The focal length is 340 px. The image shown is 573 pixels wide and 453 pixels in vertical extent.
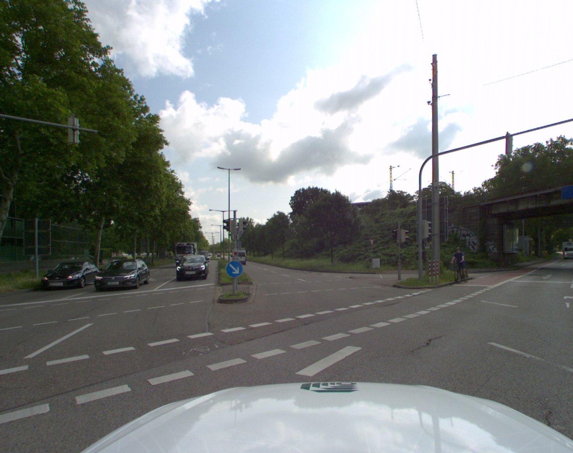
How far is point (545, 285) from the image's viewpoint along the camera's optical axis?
14083 mm

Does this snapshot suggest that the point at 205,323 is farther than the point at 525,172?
No

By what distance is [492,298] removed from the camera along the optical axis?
1065 cm

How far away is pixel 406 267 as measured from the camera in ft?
102

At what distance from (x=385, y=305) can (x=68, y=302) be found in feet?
38.5

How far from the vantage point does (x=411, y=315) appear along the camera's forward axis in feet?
26.2

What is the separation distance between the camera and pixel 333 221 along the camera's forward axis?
3685 centimetres

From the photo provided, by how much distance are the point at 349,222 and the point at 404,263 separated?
7582 mm

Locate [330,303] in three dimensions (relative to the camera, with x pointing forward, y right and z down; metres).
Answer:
(10.59, 1.42, 2.41)

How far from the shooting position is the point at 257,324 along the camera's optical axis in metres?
7.67

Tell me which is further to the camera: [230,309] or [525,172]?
[525,172]

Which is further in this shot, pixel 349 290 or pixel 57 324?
pixel 349 290

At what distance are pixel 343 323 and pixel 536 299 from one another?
7.41 meters

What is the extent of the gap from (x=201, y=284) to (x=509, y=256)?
35.0 metres

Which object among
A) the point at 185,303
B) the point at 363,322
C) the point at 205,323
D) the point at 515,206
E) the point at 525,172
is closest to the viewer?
the point at 363,322

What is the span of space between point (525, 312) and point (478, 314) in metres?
1.33

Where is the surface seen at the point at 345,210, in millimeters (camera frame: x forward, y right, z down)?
(38005, 6795, -1670)

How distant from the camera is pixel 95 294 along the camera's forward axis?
52.6ft

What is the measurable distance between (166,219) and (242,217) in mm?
34502

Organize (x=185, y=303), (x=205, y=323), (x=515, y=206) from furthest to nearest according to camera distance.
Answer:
(x=515, y=206), (x=185, y=303), (x=205, y=323)

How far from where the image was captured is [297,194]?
7411 centimetres

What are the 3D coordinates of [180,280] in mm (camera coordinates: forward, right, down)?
(22475, -6646, 3475)

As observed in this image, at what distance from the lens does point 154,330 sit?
7.65 m
